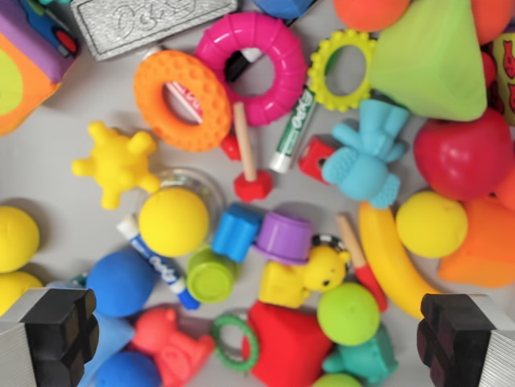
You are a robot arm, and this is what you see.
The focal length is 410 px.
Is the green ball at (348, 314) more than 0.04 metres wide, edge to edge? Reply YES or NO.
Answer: YES
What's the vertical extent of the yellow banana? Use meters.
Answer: 0.041 metres
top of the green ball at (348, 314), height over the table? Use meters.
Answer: 0.056 metres
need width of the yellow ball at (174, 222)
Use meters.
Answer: 0.060 metres
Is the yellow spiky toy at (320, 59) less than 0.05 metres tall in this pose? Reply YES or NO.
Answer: YES
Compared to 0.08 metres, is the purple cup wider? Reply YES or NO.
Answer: NO
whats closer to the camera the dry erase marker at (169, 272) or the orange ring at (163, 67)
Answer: the orange ring
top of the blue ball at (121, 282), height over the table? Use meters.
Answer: 0.057 metres
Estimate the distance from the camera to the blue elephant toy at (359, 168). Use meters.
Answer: 0.353 metres
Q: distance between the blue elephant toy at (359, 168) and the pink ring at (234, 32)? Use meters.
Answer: 0.152 metres
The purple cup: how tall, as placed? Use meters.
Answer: 0.054 metres
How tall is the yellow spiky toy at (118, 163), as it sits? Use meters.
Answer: 0.059 metres
